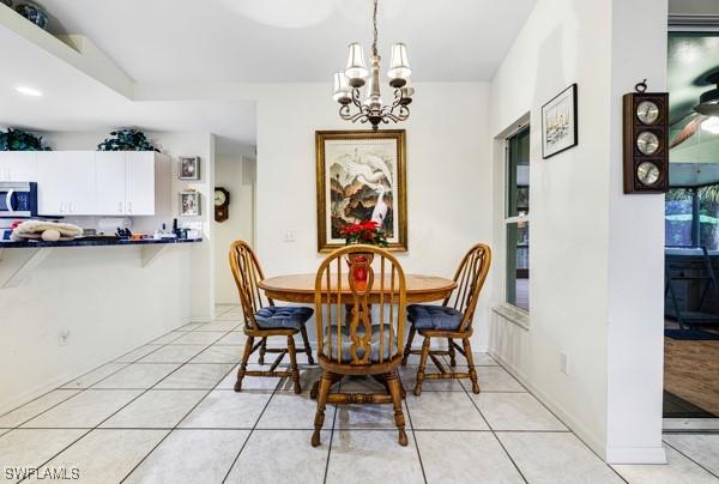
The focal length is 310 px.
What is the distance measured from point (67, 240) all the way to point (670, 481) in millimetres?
3275

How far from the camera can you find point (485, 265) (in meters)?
2.00

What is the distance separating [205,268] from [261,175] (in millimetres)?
1640

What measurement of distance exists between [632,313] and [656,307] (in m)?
0.11

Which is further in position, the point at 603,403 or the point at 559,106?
the point at 559,106

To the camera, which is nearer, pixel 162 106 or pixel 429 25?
pixel 429 25

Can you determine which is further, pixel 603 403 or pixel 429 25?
pixel 429 25

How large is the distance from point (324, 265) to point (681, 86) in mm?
2917

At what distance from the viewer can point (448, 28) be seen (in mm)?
2248

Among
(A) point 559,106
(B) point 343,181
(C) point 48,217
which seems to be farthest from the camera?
(C) point 48,217

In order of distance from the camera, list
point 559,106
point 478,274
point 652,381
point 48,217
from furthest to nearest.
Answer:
point 48,217, point 478,274, point 559,106, point 652,381

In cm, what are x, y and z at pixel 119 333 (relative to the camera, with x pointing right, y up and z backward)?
(-210, -80, -274)

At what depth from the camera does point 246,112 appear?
3219 millimetres

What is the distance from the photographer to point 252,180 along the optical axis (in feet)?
16.1

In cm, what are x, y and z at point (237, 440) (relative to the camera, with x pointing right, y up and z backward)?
(-61, -100, -158)

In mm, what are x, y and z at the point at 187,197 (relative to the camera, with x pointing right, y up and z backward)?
(-2072, 541, -3773)

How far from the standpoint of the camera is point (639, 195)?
1404 millimetres

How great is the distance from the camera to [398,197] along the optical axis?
114 inches

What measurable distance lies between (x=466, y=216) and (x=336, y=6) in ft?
6.34

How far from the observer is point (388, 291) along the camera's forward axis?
170cm

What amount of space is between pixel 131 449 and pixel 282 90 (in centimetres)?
284

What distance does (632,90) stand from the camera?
55.1 inches

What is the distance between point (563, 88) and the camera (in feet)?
5.75
